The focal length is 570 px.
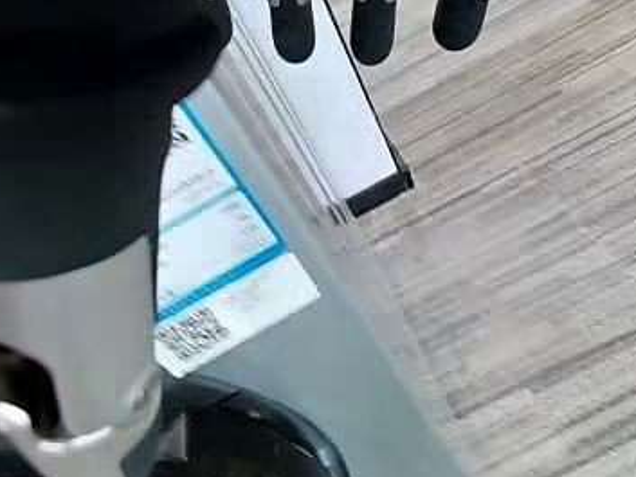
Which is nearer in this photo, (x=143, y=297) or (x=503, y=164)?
(x=143, y=297)

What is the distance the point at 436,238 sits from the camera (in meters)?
0.833

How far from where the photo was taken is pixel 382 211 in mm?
912

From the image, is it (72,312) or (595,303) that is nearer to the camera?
(72,312)

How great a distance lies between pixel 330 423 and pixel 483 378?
45.6cm

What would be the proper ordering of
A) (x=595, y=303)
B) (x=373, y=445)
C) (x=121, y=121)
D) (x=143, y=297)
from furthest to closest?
1. (x=595, y=303)
2. (x=373, y=445)
3. (x=143, y=297)
4. (x=121, y=121)

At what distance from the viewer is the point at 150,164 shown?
2.73 inches

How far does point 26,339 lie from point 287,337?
15.6 cm

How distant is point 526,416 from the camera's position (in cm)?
63.9

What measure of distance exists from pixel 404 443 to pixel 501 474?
0.366 m

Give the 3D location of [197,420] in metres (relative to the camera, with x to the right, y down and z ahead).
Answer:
(-0.047, 0.069, 0.224)

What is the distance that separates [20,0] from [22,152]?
0.051 ft

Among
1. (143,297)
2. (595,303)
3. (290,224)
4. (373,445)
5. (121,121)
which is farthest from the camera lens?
(595,303)

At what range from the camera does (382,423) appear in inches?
11.41

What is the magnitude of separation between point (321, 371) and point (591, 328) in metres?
0.528

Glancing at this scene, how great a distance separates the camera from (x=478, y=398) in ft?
2.206

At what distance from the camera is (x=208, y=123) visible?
16.1cm

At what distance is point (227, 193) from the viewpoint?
0.176 meters

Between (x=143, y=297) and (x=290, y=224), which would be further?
(x=290, y=224)

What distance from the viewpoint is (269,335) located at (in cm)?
22.3

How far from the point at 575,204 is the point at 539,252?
90 mm

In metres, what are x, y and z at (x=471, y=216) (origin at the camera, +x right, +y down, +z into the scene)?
(0.222, -0.032, 0.831)

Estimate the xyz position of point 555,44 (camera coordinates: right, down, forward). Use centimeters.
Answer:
(41.8, -34.4, 98.3)
